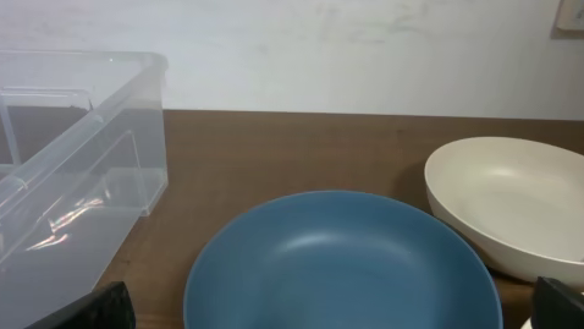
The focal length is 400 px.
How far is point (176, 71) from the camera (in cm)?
60.7
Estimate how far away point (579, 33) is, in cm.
57.0
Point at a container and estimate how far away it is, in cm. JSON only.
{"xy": [50, 146], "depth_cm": 23.3}
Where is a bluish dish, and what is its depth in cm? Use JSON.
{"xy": [341, 291], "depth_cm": 31.5}
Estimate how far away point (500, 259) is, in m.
0.31
